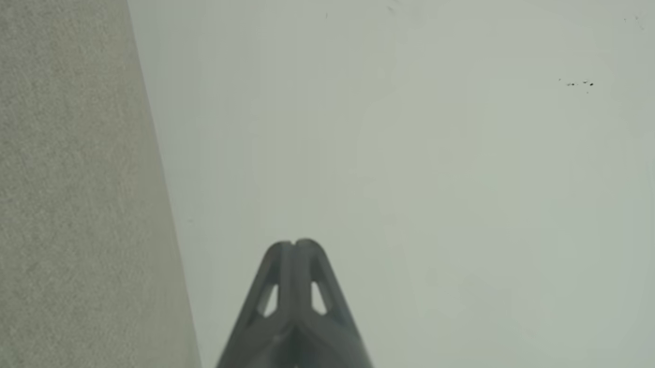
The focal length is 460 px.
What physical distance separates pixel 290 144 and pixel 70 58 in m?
0.40

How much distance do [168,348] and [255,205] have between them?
1.052 ft

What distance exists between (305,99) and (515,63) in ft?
0.91

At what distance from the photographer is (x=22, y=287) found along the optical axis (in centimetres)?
20.4

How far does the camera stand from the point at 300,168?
26.31 inches

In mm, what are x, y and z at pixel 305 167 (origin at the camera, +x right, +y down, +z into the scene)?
(-34, -24, 667)

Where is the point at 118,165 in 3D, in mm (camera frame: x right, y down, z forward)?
(-146, -13, 317)

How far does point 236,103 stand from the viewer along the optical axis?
24.24 inches

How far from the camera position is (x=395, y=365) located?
0.88 m

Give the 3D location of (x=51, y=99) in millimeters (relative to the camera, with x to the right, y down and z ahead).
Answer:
(-144, -44, 236)

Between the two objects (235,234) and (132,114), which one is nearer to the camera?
(132,114)

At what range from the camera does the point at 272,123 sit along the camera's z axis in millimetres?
633

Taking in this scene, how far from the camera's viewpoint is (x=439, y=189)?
0.70 m

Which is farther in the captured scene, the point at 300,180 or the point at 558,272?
the point at 558,272

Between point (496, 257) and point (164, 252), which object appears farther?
point (496, 257)

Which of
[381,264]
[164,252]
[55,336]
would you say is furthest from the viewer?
[381,264]

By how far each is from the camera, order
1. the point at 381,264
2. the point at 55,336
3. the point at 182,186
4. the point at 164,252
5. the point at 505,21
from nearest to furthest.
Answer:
the point at 55,336 < the point at 164,252 < the point at 505,21 < the point at 182,186 < the point at 381,264

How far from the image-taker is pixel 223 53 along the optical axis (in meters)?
0.59

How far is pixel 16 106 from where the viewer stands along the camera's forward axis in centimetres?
20.9

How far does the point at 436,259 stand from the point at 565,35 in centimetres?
37.5

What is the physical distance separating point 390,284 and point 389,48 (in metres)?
0.39

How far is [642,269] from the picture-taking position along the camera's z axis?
0.79 meters

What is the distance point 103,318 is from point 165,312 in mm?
117
